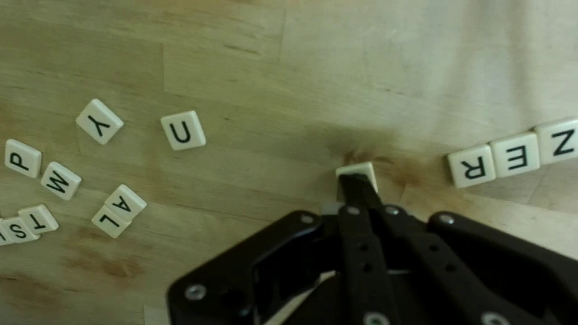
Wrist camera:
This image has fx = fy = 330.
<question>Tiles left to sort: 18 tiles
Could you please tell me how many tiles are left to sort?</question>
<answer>There are 18 tiles left to sort.</answer>
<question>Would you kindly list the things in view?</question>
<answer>White letter tiles, a wooden surface and a black gripper are in view.</answer>
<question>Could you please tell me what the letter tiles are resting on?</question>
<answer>A wooden surface</answer>
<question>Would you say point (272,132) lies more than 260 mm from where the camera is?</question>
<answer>no</answer>
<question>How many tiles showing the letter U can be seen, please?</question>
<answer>One</answer>
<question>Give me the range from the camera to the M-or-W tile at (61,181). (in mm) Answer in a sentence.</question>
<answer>It's roughly 195 mm from the lens.</answer>
